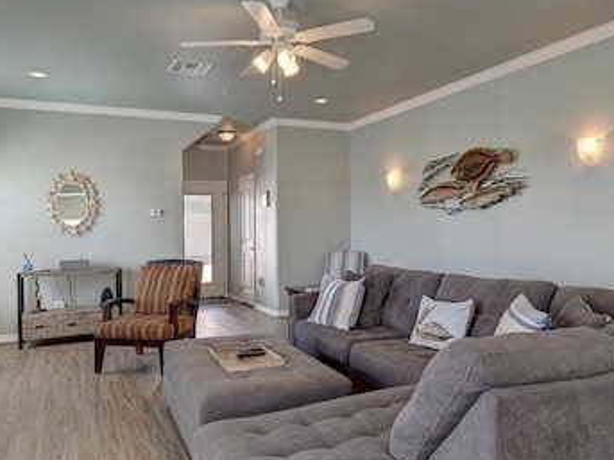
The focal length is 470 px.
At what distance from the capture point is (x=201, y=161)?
842cm

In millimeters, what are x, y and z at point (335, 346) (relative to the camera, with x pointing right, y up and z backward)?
(194, -853, -3407)

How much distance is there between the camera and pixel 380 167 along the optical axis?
6.30 m

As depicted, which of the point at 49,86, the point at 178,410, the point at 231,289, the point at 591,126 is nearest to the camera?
the point at 178,410

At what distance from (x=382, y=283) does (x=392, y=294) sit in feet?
0.44

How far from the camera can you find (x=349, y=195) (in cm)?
691

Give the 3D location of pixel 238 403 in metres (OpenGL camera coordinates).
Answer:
(-0.33, -0.84, -2.21)

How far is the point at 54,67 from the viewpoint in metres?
4.18

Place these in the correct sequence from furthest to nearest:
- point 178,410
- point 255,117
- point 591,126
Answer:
point 255,117, point 591,126, point 178,410

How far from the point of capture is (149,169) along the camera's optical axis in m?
5.73

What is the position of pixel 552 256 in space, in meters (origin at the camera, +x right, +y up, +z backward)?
(2.08, -0.25, -4.19)

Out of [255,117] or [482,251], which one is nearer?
[482,251]

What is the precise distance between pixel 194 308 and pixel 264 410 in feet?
6.52

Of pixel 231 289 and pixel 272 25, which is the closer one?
pixel 272 25

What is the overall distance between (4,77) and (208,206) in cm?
441

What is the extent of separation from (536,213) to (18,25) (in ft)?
14.5

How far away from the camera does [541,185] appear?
14.1 feet

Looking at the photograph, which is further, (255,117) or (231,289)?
(231,289)

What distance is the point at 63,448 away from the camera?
2552mm

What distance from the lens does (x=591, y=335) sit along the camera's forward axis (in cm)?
155

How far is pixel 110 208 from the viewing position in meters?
5.53

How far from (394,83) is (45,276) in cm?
436

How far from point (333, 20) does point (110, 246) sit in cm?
369
